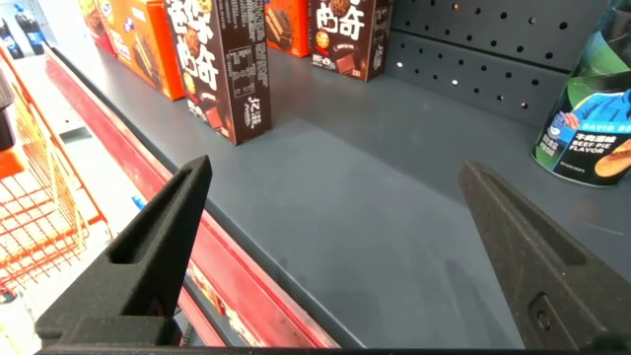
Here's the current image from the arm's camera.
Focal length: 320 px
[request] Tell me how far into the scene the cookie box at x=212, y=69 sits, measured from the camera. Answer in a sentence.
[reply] I'd estimate 285 mm.
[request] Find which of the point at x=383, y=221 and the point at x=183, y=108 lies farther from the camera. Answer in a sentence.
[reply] My answer is the point at x=183, y=108.
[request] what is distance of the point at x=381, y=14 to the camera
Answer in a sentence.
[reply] It's roughly 401 mm from the lens.
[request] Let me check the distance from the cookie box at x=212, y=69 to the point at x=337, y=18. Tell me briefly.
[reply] Roughly 210 mm.
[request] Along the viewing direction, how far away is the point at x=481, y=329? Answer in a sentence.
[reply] It's about 192 mm away.
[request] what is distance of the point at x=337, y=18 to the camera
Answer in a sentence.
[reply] That's 415 mm.
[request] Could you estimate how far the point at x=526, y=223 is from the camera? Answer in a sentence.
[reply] It's 91 mm away.
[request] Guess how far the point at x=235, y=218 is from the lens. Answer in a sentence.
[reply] I'd say 249 mm.
